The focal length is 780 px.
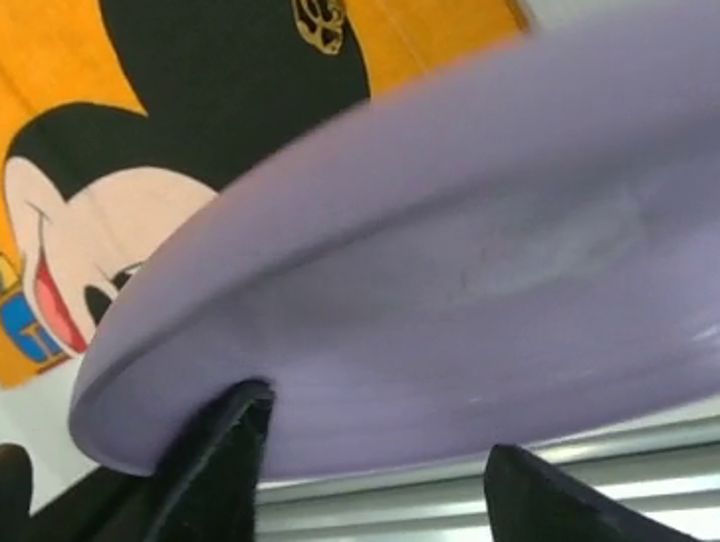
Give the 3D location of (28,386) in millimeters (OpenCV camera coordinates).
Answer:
(-293, 101, 654)

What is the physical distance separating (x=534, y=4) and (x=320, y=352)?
181mm

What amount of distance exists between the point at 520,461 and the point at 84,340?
502mm

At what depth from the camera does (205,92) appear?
15.79 inches

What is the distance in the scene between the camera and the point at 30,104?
18.42 inches

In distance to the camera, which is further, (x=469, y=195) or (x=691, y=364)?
(x=691, y=364)

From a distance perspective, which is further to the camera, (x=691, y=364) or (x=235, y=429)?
(x=691, y=364)

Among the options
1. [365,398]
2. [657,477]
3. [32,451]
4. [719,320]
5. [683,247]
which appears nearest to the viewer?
[683,247]

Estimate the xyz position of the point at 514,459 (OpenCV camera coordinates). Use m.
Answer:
(0.026, 0.033, 0.135)

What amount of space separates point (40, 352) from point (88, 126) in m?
0.244

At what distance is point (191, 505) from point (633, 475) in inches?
11.12

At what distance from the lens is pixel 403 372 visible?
21.1 centimetres

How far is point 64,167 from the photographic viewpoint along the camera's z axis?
481mm

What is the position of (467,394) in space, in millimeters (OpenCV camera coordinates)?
(30, 35, 222)

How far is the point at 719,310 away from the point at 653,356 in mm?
23

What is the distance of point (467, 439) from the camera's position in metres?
0.235

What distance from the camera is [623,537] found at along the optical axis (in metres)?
0.097

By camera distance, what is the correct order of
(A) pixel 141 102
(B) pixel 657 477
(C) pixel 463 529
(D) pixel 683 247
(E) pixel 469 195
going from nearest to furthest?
(E) pixel 469 195 < (D) pixel 683 247 < (B) pixel 657 477 < (A) pixel 141 102 < (C) pixel 463 529

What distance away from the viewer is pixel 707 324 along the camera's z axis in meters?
0.199

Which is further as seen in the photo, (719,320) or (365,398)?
(365,398)

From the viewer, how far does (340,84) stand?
363mm

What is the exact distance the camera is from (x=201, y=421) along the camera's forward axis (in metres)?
0.186

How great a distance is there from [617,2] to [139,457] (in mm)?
234
